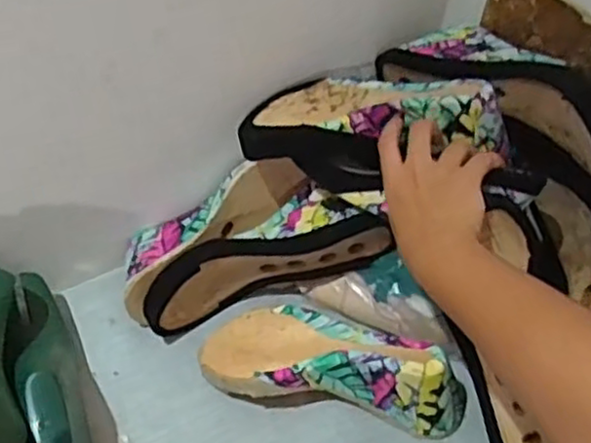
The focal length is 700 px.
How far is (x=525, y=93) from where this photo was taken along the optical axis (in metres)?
0.602

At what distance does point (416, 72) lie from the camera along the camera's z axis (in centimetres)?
65.8

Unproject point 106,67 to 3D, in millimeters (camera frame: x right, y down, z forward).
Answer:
(-146, -119, 554)

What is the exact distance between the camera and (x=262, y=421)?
599mm

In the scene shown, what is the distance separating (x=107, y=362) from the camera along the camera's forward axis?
62.6 cm

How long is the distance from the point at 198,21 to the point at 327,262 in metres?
0.233

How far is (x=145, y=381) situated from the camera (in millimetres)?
614

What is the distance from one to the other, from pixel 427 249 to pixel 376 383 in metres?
0.149

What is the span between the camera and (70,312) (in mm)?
666

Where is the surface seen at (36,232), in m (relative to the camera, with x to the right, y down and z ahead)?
(-0.228, 0.010, 0.624)

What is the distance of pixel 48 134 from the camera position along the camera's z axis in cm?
56.4

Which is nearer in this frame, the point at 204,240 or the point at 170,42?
the point at 170,42

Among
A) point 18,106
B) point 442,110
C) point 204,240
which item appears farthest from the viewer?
point 204,240

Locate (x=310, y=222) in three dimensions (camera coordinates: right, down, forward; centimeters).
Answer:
(1.3, 0.1, 62.3)

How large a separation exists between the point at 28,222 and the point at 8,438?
0.664 feet

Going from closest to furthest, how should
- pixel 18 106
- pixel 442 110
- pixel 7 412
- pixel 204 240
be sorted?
pixel 7 412 < pixel 18 106 < pixel 442 110 < pixel 204 240

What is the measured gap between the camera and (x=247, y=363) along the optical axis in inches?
23.19

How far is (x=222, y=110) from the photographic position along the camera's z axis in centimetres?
66.2

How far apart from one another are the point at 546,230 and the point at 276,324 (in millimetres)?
269

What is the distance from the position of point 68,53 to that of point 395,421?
395mm

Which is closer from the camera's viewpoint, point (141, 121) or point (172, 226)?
point (141, 121)

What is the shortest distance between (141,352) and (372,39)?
374 mm

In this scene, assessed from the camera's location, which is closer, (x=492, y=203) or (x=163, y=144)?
(x=492, y=203)
